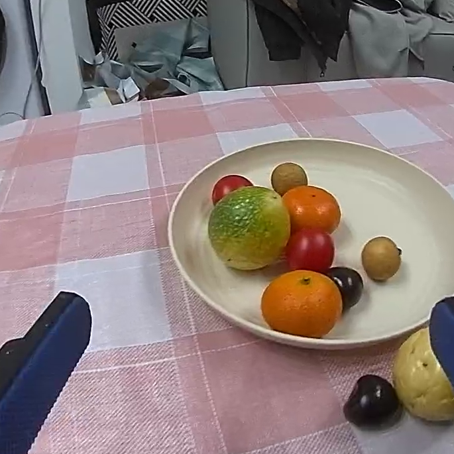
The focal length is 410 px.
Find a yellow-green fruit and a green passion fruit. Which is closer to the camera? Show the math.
Yellow-green fruit: pixel (423, 386), depth ≈ 14.5 cm
Green passion fruit: pixel (249, 228), depth ≈ 22.1 cm
Compare the depths: 14.5 < 22.1
Closer: yellow-green fruit
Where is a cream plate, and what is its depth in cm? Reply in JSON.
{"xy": [410, 221], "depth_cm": 28.5}
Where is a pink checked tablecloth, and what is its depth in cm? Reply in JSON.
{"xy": [112, 201], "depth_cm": 31.3}
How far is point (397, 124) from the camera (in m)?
0.428
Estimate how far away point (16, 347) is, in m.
0.078
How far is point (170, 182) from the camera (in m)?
0.334
